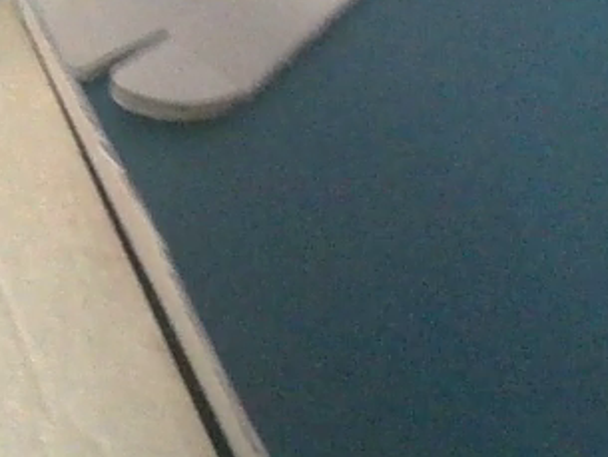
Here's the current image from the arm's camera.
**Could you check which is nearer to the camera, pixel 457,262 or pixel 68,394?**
pixel 68,394

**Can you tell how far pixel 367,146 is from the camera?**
approximately 43.3 cm

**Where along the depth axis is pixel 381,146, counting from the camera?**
approximately 43.5 cm

